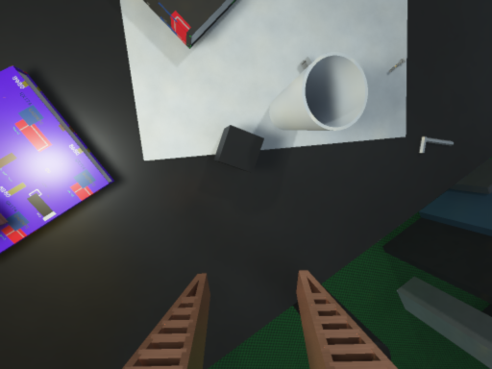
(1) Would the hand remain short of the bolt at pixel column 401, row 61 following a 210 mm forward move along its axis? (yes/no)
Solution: yes
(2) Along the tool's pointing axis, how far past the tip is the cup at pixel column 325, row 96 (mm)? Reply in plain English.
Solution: Something like 216 mm.
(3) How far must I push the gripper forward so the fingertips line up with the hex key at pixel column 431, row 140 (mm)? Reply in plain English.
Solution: 297 mm in the pointing direction.
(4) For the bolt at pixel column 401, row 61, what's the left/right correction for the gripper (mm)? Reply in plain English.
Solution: I'd say 234 mm to the right.
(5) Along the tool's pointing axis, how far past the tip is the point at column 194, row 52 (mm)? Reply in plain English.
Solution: 255 mm from the fingertips.
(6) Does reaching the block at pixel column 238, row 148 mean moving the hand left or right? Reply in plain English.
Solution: The answer is left.
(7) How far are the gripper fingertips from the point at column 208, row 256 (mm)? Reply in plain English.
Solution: 220 mm from the fingertips.
